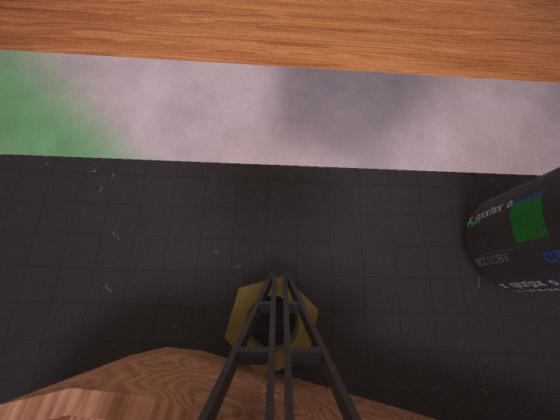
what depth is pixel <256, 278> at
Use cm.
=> It's roughly 16.2 centimeters from the lens.
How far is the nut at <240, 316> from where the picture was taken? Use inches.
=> The nut at <240, 316> sits about 5.4 inches away.
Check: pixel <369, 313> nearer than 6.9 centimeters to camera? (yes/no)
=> No
